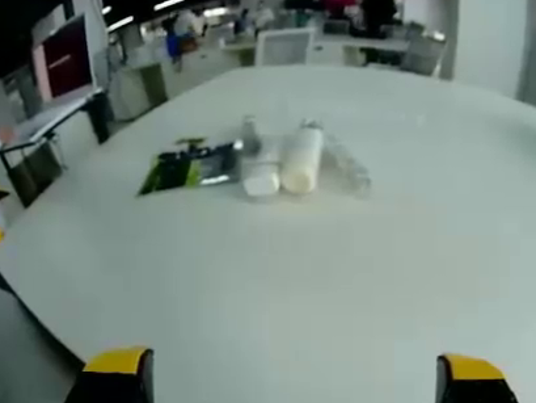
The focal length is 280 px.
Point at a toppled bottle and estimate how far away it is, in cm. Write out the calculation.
Position in the image: (285, 166)
Opposite edges: (282, 155), (320, 161)
Apparent size = √((320 − 282)² + (161 − 155)²) = 38 px
Real size ≈ 4.7 cm
Depth = focal length × real size / apparent size = 280 × 4.7 / 38 = 34.6 cm
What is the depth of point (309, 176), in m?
0.303
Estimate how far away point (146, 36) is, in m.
3.394
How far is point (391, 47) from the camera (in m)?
1.898
